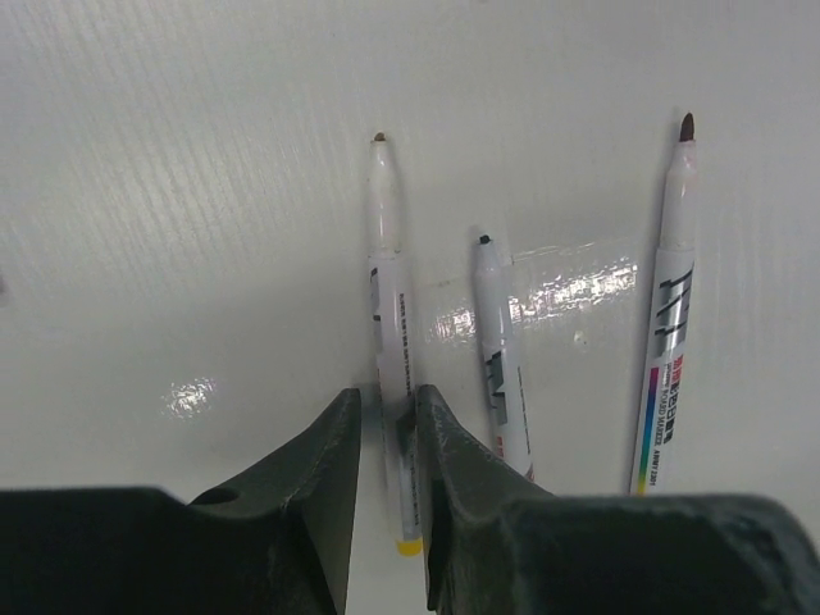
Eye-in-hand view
teleop check: sideways distance from claw to the yellow cap?
Approximately 6 mm to the right.
